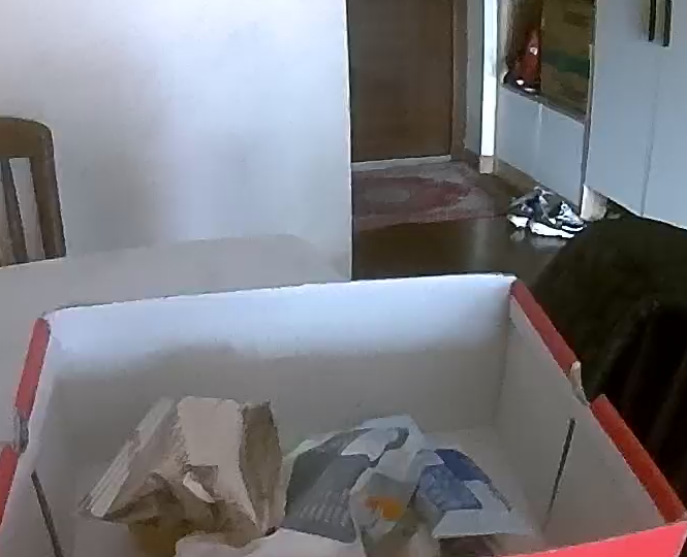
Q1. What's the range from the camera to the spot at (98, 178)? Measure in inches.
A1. 53.6 in

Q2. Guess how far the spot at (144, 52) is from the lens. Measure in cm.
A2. 129.9 cm

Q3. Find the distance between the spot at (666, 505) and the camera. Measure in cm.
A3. 28.7 cm

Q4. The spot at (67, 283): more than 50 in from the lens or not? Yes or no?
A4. no

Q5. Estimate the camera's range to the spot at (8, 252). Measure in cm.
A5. 130.8 cm

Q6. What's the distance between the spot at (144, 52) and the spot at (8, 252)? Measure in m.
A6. 0.439 m

